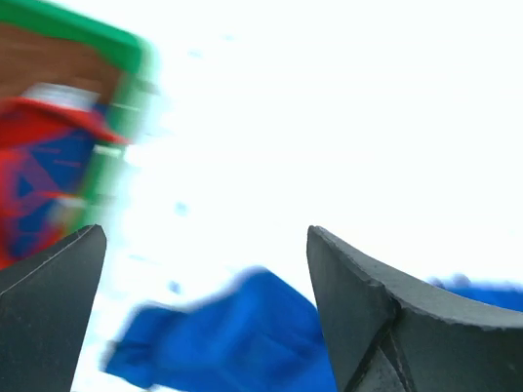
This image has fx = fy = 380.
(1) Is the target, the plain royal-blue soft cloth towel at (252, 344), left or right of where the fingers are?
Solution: Right
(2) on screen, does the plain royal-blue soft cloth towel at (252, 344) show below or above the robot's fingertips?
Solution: Below
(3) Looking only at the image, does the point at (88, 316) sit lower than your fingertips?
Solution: Yes
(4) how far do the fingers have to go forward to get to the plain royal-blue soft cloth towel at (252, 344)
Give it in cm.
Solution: 3.3 cm
